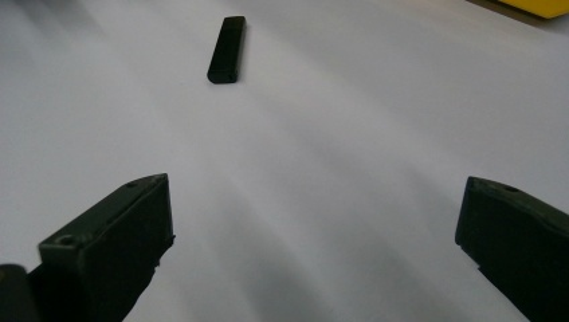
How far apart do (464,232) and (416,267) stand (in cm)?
3.7

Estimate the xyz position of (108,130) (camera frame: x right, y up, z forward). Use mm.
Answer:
(-105, 18, 174)

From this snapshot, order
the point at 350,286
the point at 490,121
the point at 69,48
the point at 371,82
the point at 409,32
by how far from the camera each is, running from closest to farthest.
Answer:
1. the point at 350,286
2. the point at 490,121
3. the point at 371,82
4. the point at 409,32
5. the point at 69,48

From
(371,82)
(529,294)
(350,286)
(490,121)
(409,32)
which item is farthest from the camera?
(409,32)

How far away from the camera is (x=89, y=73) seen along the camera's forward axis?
0.674ft

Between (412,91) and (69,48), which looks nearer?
(412,91)

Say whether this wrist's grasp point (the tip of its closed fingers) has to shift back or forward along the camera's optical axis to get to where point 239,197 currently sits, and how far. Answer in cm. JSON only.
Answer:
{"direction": "forward", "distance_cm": 2.8}

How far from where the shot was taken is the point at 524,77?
16.3cm

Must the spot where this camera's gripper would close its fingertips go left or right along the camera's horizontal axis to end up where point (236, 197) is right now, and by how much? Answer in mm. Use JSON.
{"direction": "left", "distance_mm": 32}

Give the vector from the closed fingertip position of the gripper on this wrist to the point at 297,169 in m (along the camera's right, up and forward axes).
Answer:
(-0.002, 0.002, 0.033)

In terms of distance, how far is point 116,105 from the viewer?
7.27 inches

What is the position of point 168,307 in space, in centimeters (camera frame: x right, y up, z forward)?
(-4.7, -6.0, 11.8)

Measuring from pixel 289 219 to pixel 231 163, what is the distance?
4.4 centimetres

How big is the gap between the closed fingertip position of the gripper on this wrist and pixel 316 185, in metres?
0.028

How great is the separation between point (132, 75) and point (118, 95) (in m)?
0.019

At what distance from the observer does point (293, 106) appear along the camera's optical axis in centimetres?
16.7

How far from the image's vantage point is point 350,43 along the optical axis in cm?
19.2

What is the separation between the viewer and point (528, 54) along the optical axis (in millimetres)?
172

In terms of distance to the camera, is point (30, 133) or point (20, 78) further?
point (20, 78)

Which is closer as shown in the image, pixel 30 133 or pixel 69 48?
pixel 30 133

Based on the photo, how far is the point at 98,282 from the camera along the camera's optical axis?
0.056 metres

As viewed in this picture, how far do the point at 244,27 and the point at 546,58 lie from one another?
0.614ft

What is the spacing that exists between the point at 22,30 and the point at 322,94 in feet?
0.866

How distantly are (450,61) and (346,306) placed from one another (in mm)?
152

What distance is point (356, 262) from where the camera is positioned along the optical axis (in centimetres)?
11.9

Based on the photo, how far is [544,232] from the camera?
0.063 m

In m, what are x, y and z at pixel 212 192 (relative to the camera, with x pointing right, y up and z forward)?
(-0.035, -0.016, 0.143)
